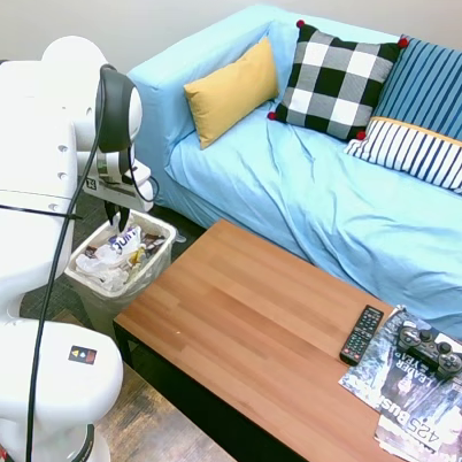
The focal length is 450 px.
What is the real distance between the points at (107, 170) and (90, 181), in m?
0.207
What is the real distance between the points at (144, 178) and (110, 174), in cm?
12.1
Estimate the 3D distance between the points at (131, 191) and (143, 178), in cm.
4.9
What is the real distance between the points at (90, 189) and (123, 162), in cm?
24.6
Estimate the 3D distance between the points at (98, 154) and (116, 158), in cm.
3.9
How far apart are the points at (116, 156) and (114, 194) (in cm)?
20.2
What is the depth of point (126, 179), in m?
1.069
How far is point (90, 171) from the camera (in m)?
0.969
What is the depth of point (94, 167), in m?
0.959
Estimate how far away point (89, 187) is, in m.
1.174
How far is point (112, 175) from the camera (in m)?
0.985
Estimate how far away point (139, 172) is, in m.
1.082
